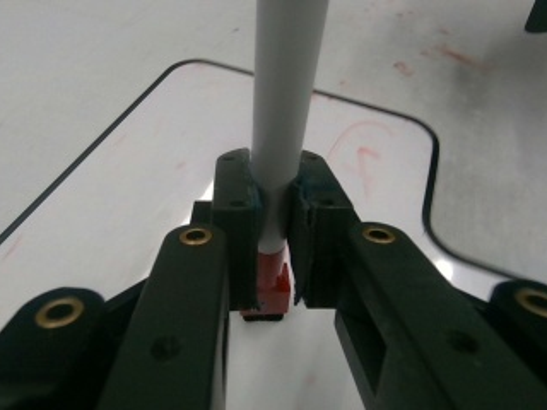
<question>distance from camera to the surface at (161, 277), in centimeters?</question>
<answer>About 6.3 cm from the camera.</answer>
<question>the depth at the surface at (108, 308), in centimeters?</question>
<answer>Approximately 6.4 cm.</answer>
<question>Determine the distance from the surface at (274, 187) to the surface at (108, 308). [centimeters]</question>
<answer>They're about 5.1 cm apart.</answer>
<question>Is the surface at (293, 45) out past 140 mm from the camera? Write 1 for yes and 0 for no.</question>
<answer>0</answer>
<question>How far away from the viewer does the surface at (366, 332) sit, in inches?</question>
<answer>Roughly 3.0 in.</answer>
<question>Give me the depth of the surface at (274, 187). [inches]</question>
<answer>The depth is 3.9 in.</answer>
